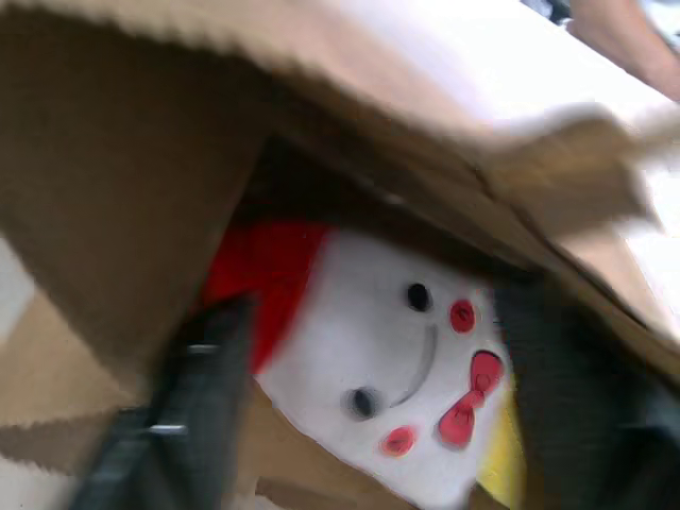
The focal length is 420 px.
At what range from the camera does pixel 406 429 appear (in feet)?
0.439

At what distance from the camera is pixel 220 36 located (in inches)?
2.46

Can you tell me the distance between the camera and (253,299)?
3.42 inches

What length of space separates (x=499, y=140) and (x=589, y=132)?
0.012m

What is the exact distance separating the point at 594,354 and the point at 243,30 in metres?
0.075

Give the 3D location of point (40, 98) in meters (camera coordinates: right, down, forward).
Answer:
(-0.041, -0.022, 0.058)

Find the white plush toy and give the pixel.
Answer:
(393, 371)

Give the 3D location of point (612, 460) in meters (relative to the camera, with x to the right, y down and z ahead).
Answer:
(0.042, 0.031, 0.062)

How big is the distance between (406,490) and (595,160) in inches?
4.56

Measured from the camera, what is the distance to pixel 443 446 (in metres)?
0.136

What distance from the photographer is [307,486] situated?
129mm

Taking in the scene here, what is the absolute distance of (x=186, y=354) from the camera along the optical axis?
0.069 metres

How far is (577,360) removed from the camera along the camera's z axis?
0.224 ft

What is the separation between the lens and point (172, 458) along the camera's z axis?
61 mm
